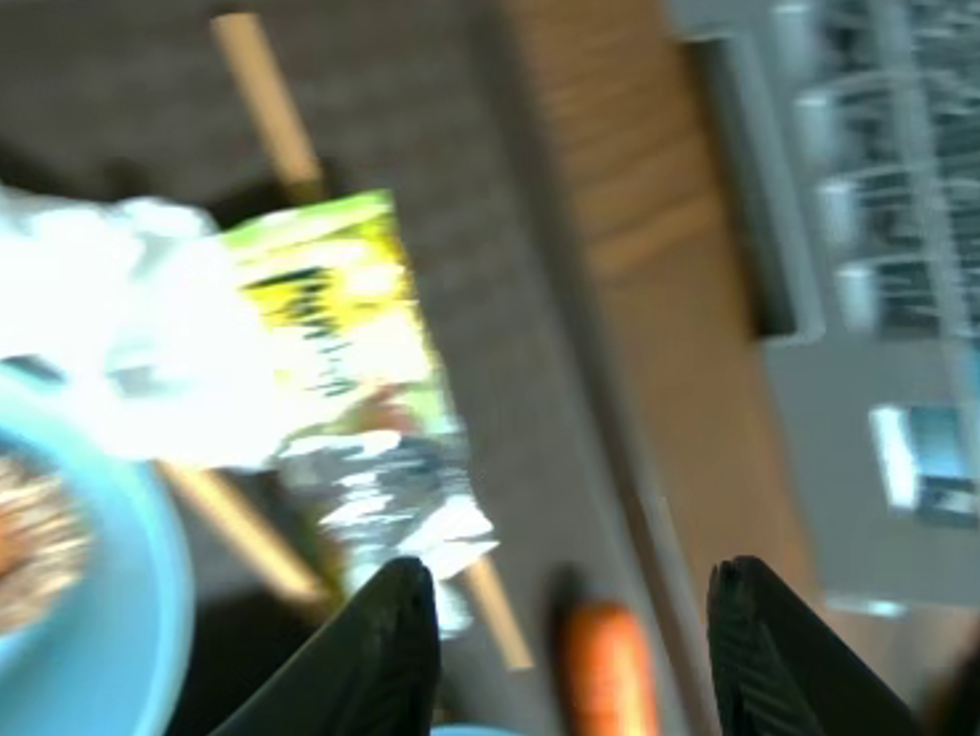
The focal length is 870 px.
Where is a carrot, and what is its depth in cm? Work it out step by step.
Position in the image: (609, 678)
Endpoints: (568, 696), (652, 683)
Size in pixels = √((652 − 568)² + (696 − 683)²) = 85 px
True size ≈ 3.3 cm
Depth = focal length × true size ÷ size in pixels = 870 × 3.3 ÷ 85 = 33.8 cm
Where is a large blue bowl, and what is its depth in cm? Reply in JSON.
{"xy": [43, 702], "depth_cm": 19.9}
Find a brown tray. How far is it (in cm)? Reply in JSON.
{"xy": [19, 38], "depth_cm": 21.7}
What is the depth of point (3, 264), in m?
0.167
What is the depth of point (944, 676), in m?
0.568
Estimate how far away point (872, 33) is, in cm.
34.9
